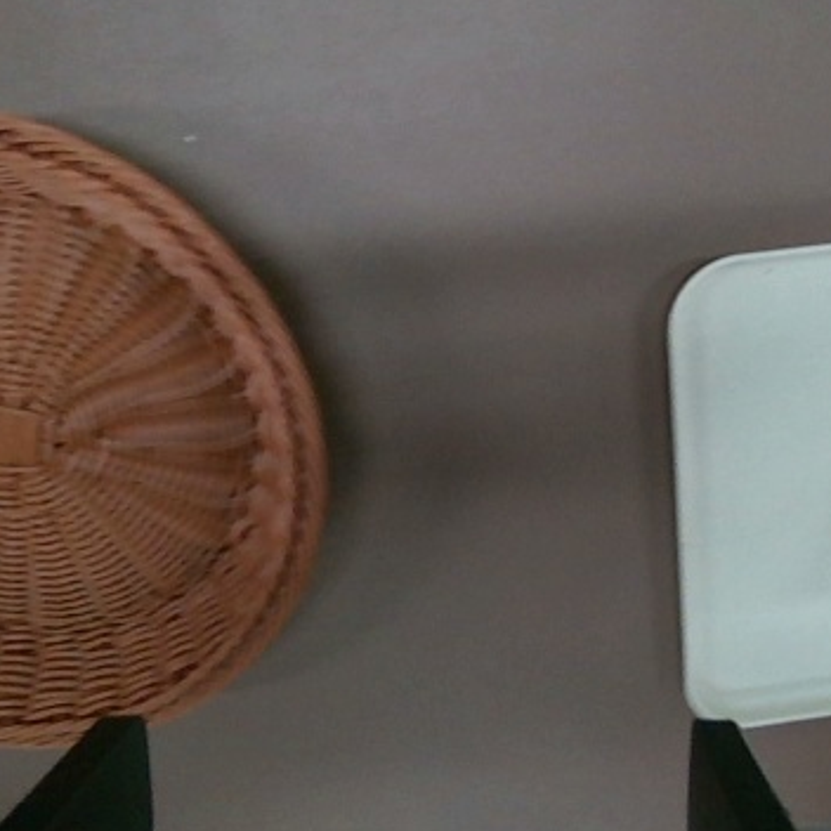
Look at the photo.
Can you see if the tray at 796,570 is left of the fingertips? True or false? False.
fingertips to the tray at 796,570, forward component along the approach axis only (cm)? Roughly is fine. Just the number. 32
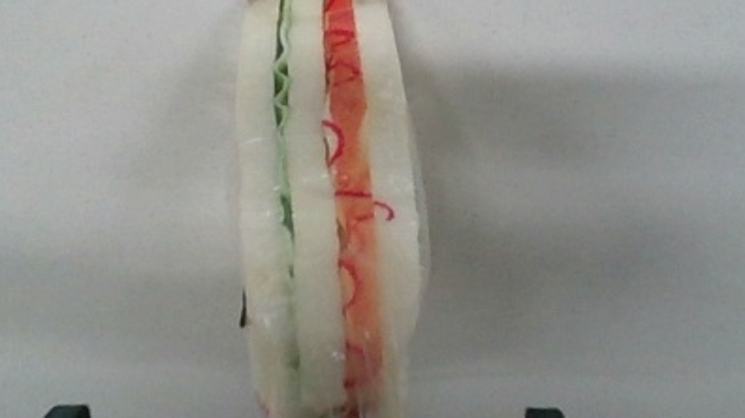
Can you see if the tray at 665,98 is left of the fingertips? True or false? False.
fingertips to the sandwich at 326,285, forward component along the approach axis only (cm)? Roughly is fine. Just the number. 3
